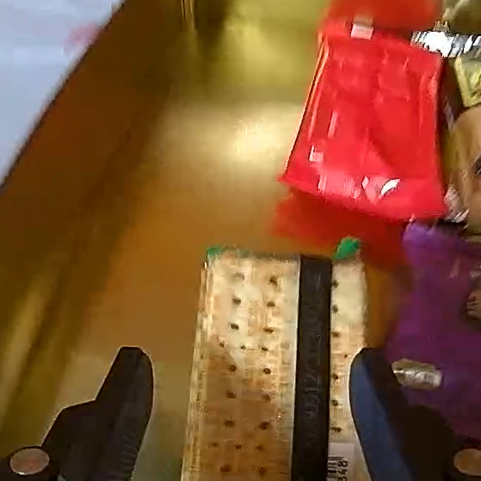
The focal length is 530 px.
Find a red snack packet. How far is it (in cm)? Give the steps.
Position in the image: (364, 151)
Opposite edges: (306, 104), (436, 137)
Size in the image = √((436 − 306)² + (137 − 104)²) = 134 px
True size ≈ 5.2 cm
Depth = focal length × true size / size in the image = 530 × 5.2 / 134 = 20.6 cm
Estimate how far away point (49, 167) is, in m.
0.166
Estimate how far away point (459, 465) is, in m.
0.073
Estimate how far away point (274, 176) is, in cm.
21.0
